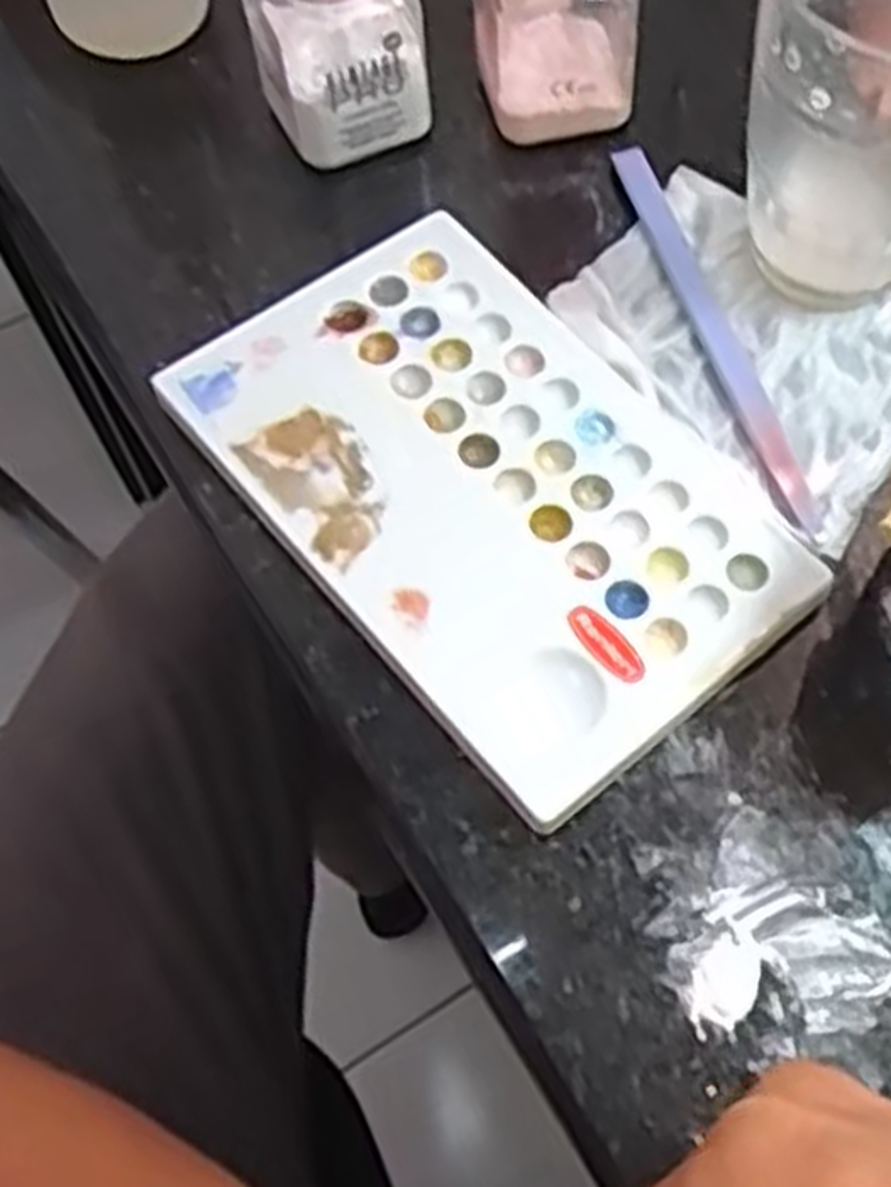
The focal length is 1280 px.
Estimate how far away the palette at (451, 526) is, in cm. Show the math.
Opposite edges: (317, 277), (696, 711)
Actual size ≈ 14.5 cm
Apparent size = √((696 − 317)² + (711 − 277)²) = 576 px
Depth = focal length × actual size ÷ apparent size = 1280 × 14.5 ÷ 576 = 32.2 cm
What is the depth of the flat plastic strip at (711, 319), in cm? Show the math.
Opposite edges: (623, 146), (815, 536)
Actual size ≈ 11.9 cm
Apparent size = √((815 − 623)² + (536 − 146)²) = 435 px
Depth = focal length × actual size ÷ apparent size = 1280 × 11.9 ÷ 435 = 35.0 cm
